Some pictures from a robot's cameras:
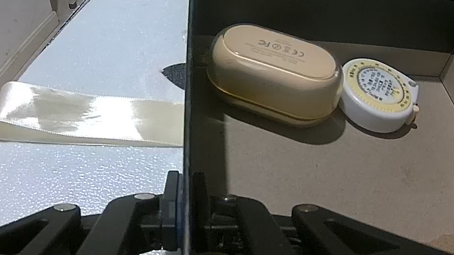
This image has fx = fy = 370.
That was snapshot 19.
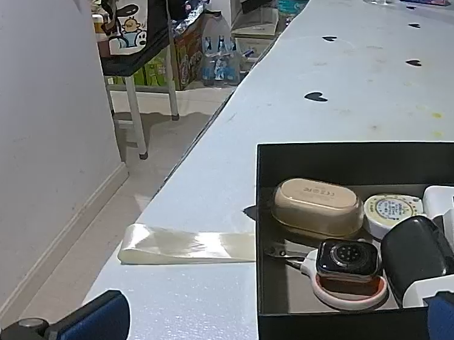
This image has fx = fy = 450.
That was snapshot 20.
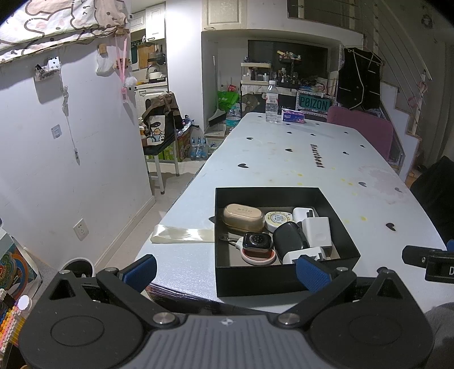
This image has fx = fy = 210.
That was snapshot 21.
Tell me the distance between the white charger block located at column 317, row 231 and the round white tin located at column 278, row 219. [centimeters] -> 8
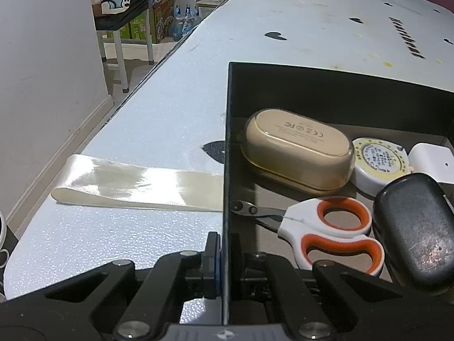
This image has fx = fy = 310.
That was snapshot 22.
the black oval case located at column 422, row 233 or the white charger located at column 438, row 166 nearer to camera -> black oval case
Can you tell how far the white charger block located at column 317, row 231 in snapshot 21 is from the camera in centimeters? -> 32
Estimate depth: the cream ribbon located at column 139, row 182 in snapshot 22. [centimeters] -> 20
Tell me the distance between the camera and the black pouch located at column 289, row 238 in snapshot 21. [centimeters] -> 32
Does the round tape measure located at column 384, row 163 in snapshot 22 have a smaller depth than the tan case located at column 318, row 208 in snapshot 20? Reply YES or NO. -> YES
